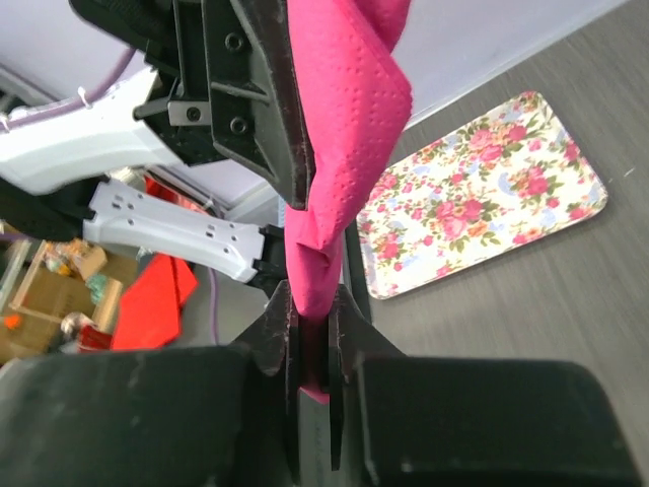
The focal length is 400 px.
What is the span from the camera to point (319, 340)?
115 mm

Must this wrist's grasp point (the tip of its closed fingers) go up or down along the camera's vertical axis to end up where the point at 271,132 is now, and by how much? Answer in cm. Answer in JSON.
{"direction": "up", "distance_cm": 5.3}

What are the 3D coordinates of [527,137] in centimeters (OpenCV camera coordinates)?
(26.2, -13.7, 51.1)

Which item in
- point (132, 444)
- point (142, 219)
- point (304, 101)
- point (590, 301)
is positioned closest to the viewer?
point (132, 444)

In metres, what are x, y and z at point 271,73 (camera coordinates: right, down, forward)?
(-0.015, -0.046, 0.108)

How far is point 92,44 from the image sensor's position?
22.98 inches

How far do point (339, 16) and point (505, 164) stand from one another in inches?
19.90

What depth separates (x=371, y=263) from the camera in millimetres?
579

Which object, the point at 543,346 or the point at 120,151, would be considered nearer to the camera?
the point at 120,151

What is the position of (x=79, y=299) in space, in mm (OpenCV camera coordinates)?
(-1717, 396, 2742)

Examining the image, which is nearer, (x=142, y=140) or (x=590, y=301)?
(x=142, y=140)

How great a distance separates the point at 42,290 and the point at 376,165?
10.333 feet

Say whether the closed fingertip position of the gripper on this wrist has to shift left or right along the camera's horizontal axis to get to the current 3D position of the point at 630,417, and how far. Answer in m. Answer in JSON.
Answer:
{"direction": "right", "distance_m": 0.027}

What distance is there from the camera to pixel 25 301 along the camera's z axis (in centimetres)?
247.7

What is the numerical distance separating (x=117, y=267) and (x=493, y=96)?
2583 millimetres

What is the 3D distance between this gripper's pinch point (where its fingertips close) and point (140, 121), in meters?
0.211

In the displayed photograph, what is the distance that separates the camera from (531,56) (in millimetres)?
569

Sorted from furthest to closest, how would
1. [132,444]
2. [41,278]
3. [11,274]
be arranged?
[11,274] → [41,278] → [132,444]

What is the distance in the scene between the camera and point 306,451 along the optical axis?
0.504 meters

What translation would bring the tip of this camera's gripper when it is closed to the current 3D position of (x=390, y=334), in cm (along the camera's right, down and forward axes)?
(8.7, 10.0, 36.4)

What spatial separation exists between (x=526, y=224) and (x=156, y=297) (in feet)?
2.360

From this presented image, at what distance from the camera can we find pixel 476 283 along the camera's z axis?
18.61 inches

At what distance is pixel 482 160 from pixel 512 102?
0.299ft

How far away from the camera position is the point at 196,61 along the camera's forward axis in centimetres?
16.7

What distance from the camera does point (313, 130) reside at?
0.084m

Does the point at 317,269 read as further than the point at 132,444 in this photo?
Yes

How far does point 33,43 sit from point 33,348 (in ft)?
8.327
